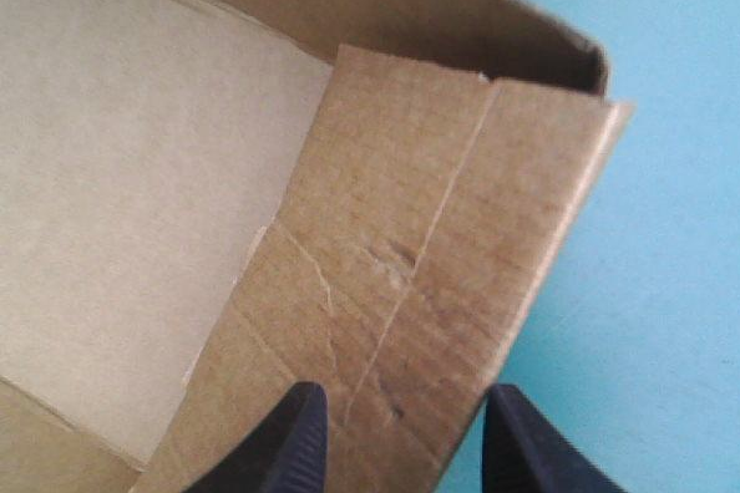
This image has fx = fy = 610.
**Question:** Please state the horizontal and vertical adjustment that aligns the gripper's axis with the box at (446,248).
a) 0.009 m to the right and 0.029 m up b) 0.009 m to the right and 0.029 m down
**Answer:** a) 0.009 m to the right and 0.029 m up

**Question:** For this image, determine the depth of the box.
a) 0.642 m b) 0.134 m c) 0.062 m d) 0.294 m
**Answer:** b) 0.134 m

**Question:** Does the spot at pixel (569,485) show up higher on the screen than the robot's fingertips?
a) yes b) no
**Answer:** b) no

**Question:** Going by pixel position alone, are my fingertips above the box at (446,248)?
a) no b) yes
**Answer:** a) no

